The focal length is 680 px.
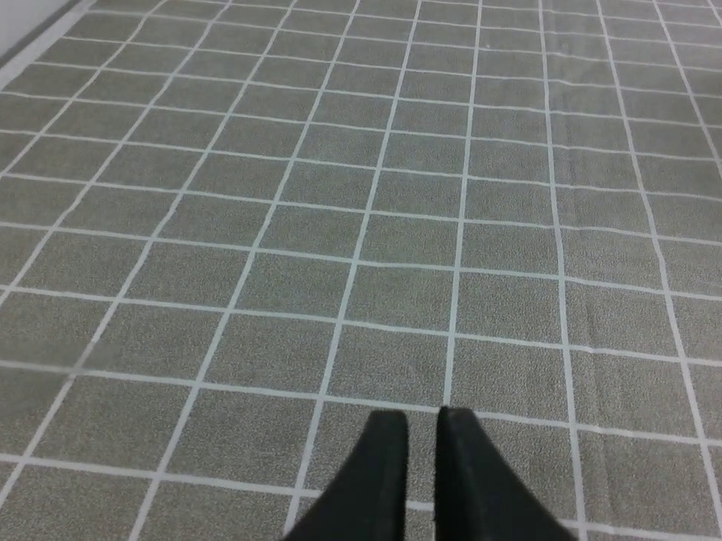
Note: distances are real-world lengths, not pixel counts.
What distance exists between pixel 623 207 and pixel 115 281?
249 millimetres

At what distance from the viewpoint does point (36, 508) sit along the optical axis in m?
0.222

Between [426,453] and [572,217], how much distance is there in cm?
16.1

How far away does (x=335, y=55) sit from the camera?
463mm

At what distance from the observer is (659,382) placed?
26.4 centimetres

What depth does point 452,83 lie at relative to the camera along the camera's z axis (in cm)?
44.0

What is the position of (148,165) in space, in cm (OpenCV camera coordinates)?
(-11.1, -5.5, 36.4)

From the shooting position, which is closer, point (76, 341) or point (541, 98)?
point (76, 341)

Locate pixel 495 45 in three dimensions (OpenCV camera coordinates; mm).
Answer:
(96, -161, 484)

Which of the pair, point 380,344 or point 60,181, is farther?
point 60,181

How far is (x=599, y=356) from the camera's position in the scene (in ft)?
0.898

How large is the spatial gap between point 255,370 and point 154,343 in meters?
0.043

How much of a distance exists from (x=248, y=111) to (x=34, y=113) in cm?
11.8

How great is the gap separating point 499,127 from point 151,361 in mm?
244

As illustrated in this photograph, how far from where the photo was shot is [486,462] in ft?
0.309

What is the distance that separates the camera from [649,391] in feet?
0.854

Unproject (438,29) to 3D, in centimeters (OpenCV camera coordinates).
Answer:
(5.7, -17.7, 50.0)

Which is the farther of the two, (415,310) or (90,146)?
(90,146)

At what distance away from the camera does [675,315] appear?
0.291 metres

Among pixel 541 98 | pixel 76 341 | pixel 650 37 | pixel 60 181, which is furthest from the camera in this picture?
pixel 650 37

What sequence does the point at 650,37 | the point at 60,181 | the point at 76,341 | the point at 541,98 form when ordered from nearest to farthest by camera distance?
the point at 76,341, the point at 60,181, the point at 541,98, the point at 650,37

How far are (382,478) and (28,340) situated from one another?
0.745ft

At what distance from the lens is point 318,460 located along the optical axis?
0.774 feet
